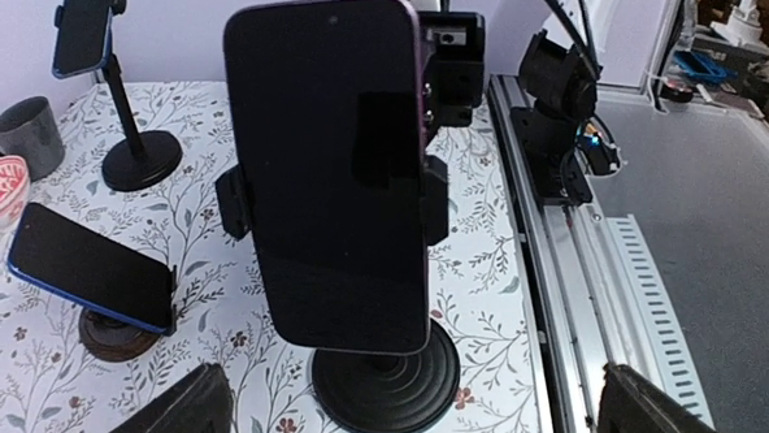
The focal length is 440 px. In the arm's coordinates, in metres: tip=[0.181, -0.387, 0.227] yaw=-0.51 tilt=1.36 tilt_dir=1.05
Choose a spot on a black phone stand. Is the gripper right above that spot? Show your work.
Black phone stand: pixel (382, 397)
Where the gripper would land: below the image
Gap right in the image ≈ -0.010 m
Gap up in the image ≈ 0.088 m
Image right, in the arm's axes = (cos(yaw), sin(yaw)) = (cos(-0.51), sin(-0.51)) = (0.873, -0.488)
Image up, in the arm's axes = (-sin(yaw), cos(yaw)) = (0.488, 0.873)
Move = gap right × image right + gap up × image up = -0.010 × (0.873, -0.488) + 0.088 × (0.488, 0.873) = (0.034, 0.082) m
Target = tip + move = (0.181, -0.387) + (0.034, 0.082) = (0.215, -0.305) m
Distance to move = √(0.034² + 0.082²) = 0.089 m
Lined up (within 0.02 m)? 0.089 ≥ 0.02, so no
